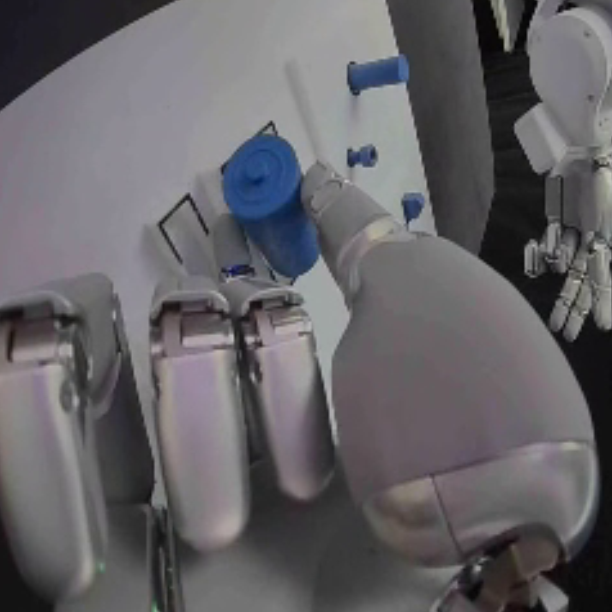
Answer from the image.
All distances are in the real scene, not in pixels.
How far are point (261, 29) and point (330, 304) from each other?
Answer:
15.3 cm
Do you think point (415, 86) or point (507, 230) is closer to the camera?
Answer:
point (415, 86)
Of point (165, 230) and point (327, 291), is the latter farther from the camera?
Answer:
yes
Compute the depth of point (330, 304) in camera coordinates.
Answer:
24.5 cm
Quick check: how far is point (415, 86) from point (327, 291)?
Answer:
22.9 cm
What depth does the camera see point (564, 189) at?
Answer:
31.6 cm
I need the actual distance from point (165, 230) to point (507, 230), not the on-screen one.
Answer:
131.2 cm
